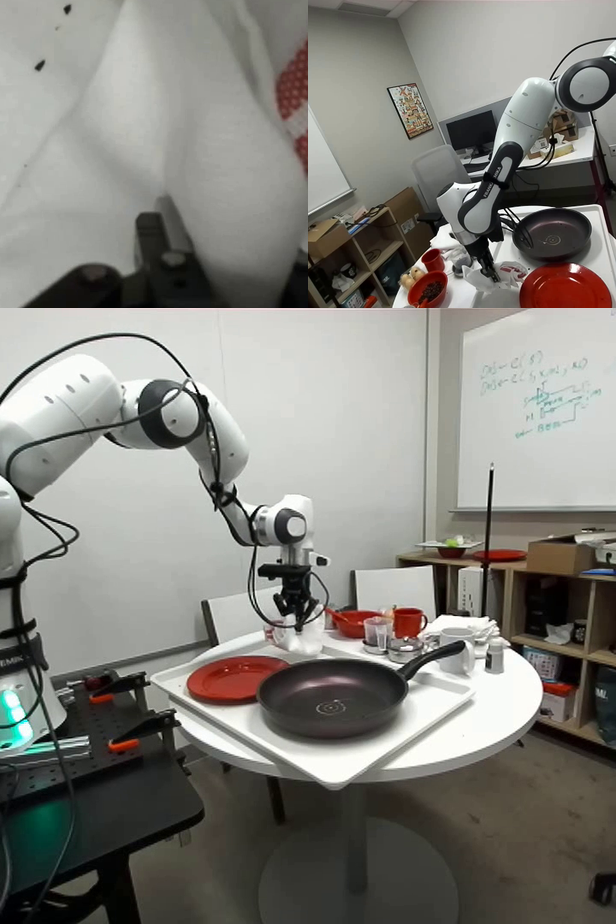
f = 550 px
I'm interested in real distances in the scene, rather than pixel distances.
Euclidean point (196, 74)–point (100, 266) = 0.06 m
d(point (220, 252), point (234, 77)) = 0.04 m
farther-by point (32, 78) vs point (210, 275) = 0.10 m
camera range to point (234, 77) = 0.14 m
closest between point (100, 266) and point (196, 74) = point (100, 266)
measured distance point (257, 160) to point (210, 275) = 0.03 m
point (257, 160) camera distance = 0.13 m
